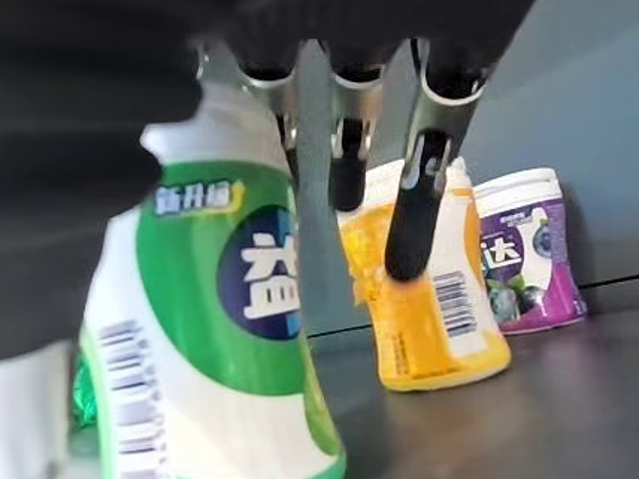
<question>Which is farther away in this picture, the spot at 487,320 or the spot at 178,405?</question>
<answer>spot at 487,320</answer>
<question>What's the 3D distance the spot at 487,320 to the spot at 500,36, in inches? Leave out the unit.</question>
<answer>5.8</answer>
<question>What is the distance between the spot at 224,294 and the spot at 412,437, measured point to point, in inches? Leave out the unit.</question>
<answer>2.9</answer>
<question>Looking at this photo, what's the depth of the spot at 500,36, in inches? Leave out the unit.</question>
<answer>3.1</answer>
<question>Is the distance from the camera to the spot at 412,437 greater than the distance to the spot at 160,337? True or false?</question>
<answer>true</answer>
